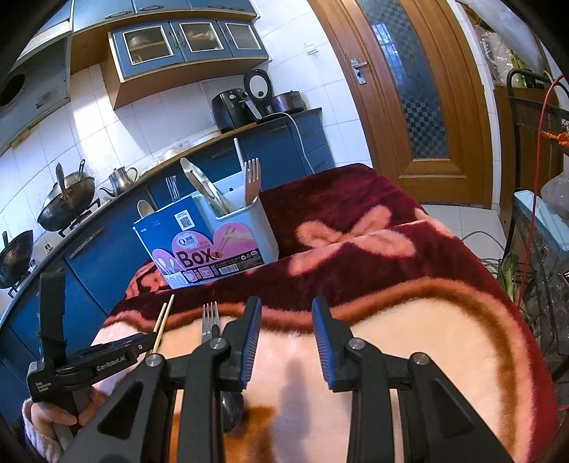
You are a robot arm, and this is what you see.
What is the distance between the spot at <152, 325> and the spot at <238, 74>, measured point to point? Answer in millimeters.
1833 millimeters
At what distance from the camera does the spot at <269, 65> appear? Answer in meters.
1.232 meters
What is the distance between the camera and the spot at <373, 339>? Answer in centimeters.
13.9 centimeters
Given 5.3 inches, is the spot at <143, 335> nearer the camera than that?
no
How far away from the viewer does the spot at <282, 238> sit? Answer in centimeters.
33.0 centimeters
